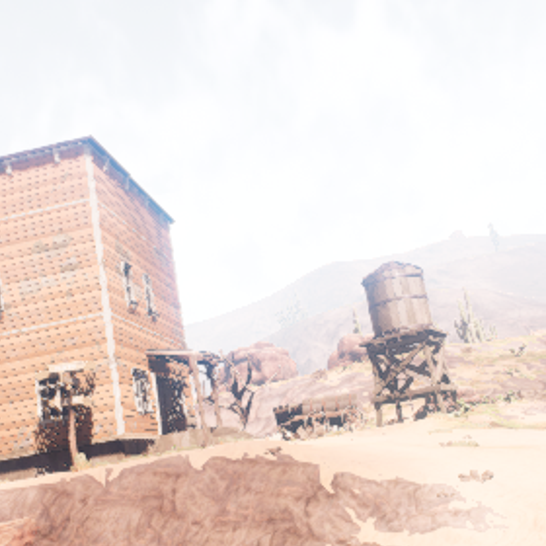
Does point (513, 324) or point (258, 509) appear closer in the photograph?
point (258, 509)

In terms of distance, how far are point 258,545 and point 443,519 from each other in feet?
10.9

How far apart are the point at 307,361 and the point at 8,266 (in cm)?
5789

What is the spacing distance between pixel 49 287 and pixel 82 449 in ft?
18.1

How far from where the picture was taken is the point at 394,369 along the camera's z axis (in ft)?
80.0

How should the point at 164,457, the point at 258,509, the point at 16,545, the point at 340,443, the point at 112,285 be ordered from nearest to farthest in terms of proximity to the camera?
the point at 258,509, the point at 16,545, the point at 164,457, the point at 340,443, the point at 112,285

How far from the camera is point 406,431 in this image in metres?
22.1

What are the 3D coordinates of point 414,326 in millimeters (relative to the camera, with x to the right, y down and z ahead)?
(5719, 2257, 24701)

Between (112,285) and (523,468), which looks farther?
(112,285)

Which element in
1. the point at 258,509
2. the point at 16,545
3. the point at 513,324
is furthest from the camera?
the point at 513,324

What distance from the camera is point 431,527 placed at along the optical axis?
10.00m

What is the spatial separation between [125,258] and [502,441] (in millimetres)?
14469

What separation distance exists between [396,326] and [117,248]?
11129mm

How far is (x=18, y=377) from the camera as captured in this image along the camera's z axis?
2061cm

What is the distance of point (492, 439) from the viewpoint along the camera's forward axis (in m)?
17.8

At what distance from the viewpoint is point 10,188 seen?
2246 centimetres

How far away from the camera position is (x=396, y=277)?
2535cm

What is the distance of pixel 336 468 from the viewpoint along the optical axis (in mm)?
12194

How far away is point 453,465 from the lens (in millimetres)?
12835

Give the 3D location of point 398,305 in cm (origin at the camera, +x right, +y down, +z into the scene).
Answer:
(514, 142, 2503)

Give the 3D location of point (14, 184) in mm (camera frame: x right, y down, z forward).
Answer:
(-8859, -2904, 22486)

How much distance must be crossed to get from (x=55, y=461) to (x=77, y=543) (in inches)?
318

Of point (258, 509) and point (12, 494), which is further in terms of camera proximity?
point (12, 494)
